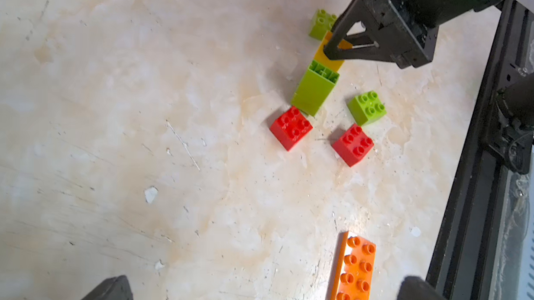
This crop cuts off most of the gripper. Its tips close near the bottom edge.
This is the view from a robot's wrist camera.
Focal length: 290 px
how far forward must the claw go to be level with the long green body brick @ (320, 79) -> Looks like 219 mm.
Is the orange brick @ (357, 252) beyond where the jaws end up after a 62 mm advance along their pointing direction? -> yes
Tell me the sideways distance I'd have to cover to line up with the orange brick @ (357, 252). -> Maybe 95 mm to the right.
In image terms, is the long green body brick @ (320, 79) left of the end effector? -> no
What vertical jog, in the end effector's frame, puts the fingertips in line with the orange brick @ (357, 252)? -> Go 133 mm down.
